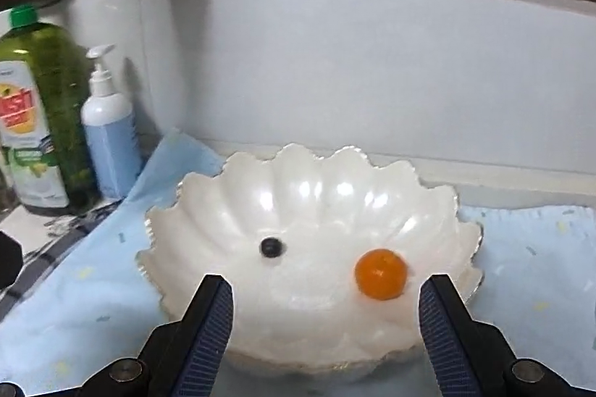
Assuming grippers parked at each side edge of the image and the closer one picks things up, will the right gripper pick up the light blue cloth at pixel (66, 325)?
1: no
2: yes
1

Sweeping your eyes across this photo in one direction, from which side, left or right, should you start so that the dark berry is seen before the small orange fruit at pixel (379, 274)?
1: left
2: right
1

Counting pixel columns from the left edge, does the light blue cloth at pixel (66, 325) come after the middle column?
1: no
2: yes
1

